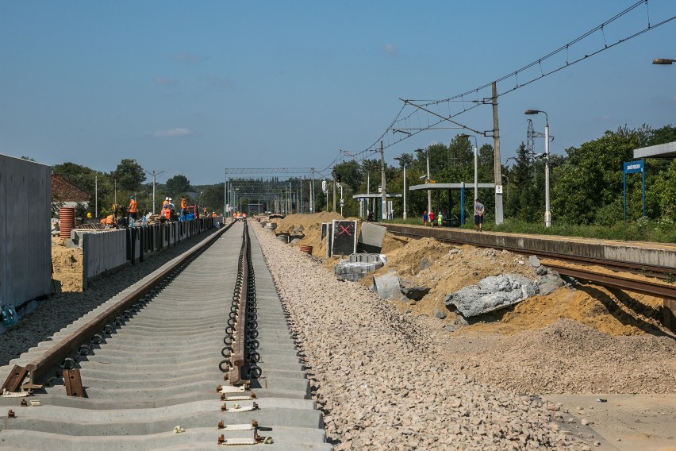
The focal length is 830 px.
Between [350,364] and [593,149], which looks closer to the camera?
[350,364]

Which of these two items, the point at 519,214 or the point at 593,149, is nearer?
the point at 593,149

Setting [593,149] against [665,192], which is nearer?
[665,192]

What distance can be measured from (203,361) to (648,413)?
4.78m

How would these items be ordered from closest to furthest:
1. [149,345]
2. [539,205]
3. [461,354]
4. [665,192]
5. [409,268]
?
1. [149,345]
2. [461,354]
3. [409,268]
4. [665,192]
5. [539,205]

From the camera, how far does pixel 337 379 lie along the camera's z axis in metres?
9.06

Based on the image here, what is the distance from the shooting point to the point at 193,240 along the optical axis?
53781 mm

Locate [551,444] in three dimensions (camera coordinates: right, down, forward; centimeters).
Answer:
(181, 185, 704)

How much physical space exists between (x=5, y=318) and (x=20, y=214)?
310 cm

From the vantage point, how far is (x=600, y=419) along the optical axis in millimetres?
8703

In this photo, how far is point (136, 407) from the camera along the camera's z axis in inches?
258

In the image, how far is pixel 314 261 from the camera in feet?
109

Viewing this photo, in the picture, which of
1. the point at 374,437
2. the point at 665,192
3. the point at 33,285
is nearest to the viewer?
the point at 374,437

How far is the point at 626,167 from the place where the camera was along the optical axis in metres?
36.8

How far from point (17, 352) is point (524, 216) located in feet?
214

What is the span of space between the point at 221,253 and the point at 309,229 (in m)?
29.1

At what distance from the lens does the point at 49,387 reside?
6898 mm

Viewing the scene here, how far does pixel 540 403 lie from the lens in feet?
29.6

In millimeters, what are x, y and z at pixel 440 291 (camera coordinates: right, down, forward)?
(2133, 1359, 17297)

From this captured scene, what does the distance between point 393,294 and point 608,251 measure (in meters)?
7.15

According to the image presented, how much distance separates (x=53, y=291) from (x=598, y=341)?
11100 millimetres

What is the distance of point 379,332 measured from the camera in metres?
12.6

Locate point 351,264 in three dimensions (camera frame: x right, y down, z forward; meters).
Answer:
(0.38, 1.14, 24.20)
